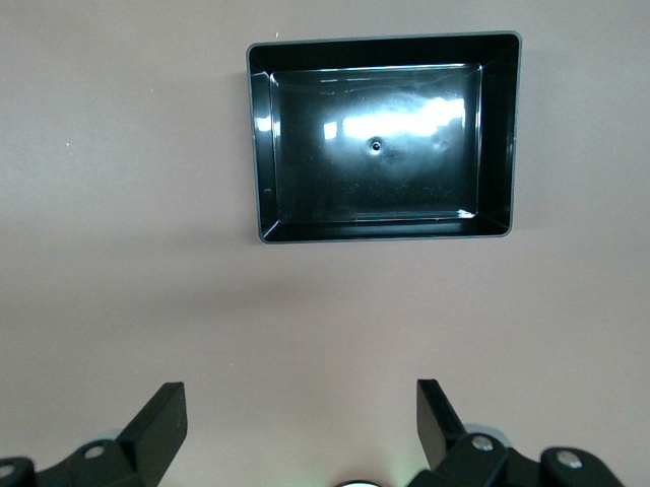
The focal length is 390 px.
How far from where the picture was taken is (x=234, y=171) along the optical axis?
1.938 feet

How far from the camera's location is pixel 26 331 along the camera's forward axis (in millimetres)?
647

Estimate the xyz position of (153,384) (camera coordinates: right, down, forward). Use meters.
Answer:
(-0.294, 0.235, 0.660)

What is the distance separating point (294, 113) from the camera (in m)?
0.573

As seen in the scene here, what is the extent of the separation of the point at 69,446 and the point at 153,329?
0.282 meters

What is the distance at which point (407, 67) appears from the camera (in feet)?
1.823

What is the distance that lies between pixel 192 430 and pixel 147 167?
44.8 cm

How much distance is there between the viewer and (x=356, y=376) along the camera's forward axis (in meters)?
0.646

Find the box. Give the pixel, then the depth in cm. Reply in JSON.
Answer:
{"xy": [261, 142], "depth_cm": 54.3}

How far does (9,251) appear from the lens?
0.620 metres

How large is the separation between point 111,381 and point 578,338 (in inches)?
30.42

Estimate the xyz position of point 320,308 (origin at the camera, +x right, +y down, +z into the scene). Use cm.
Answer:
(-1.1, 10.2, 62.6)

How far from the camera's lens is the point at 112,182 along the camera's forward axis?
59.8 centimetres

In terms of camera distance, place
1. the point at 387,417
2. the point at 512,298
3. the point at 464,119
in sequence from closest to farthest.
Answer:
the point at 464,119 < the point at 512,298 < the point at 387,417

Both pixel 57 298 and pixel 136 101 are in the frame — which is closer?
pixel 136 101

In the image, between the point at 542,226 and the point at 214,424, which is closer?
the point at 542,226

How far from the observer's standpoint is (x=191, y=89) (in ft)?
1.872

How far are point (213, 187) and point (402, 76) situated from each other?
0.321 m
